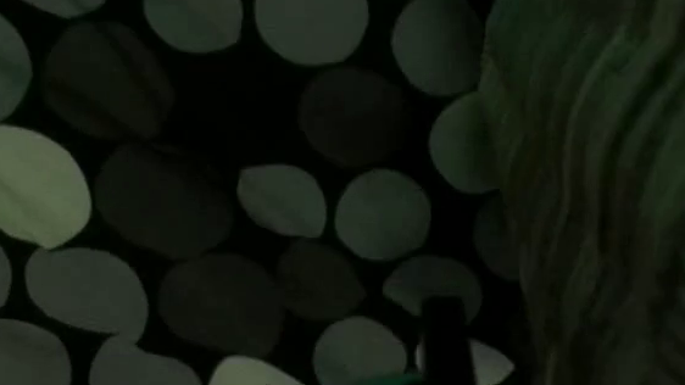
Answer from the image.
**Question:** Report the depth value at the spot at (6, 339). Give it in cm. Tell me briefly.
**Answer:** Around 40.1 cm.

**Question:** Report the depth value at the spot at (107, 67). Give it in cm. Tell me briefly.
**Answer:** Around 36.2 cm.

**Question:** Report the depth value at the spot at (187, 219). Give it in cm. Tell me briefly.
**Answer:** Around 37.9 cm.

